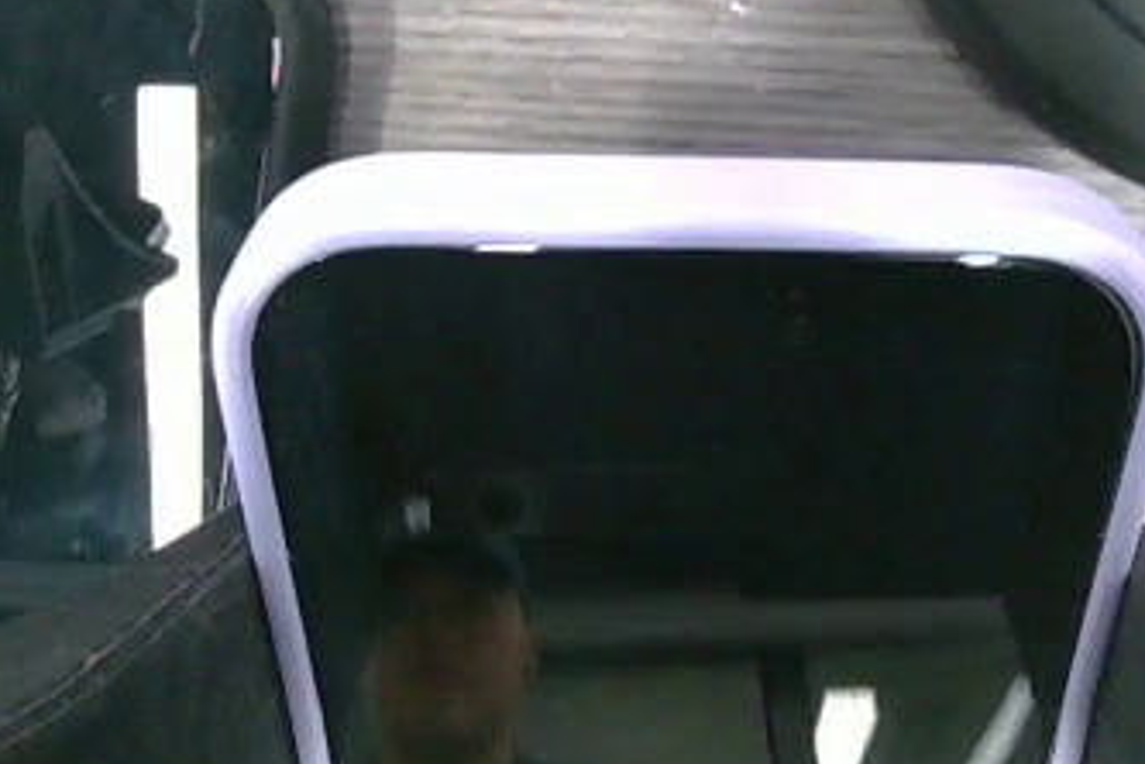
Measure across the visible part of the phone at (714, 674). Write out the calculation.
Physical size: about 7.4 cm
Opposite edges: (283, 674), (1095, 674)
Size in pixels = 1095 - 283 = 812 px
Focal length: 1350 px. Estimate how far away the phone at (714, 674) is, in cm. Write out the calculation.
Distance from the camera = focal length * physical size / size in pixels = 1350 * 7.4 / 812 = 12.3 cm
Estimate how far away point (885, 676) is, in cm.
12.3
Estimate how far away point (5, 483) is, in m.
0.159
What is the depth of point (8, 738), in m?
0.081
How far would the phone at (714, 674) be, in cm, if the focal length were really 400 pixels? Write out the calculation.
Distance from the camera = focal length * physical size / size in pixels = 400 * 7.4 / 812 = 3.6 cm
